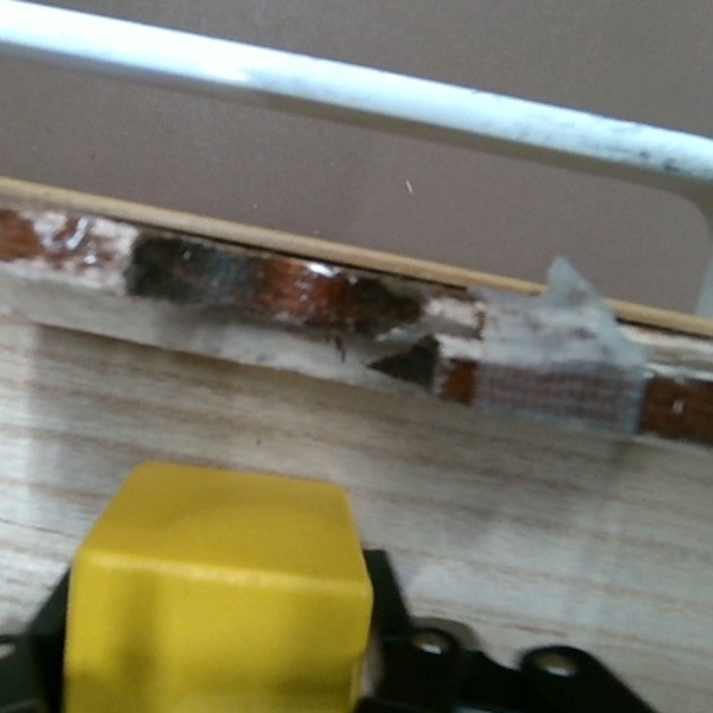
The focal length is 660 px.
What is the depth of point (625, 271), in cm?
25.4
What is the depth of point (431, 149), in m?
0.25
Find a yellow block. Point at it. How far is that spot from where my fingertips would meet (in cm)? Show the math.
Where the fingertips would meet: pixel (231, 578), depth ≈ 16.4 cm
Yellow block: pixel (220, 609), depth ≈ 10.7 cm
Forward = object depth - fingertip depth = 10.7 - 16.4 = -5.7 cm
Right of the fingertips ≈ 0.2 cm
Down from the fingertips ≈ -1.6 cm
Straight-line distance = √(forward² + right² + down²) = √((-5.7)² + 0.2² + (-1.6)²) = 5.9 cm
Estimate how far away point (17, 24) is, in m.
0.11
